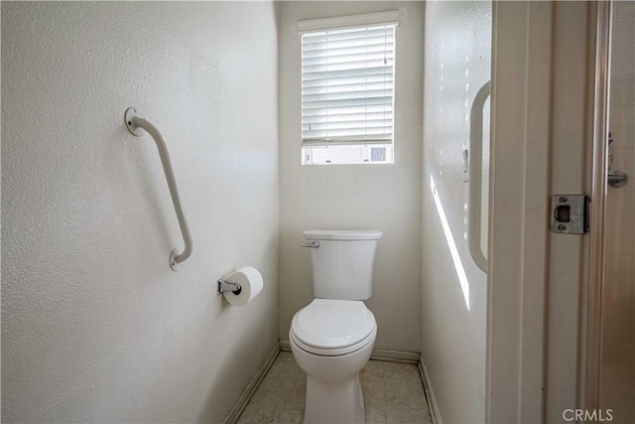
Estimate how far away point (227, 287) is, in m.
1.133
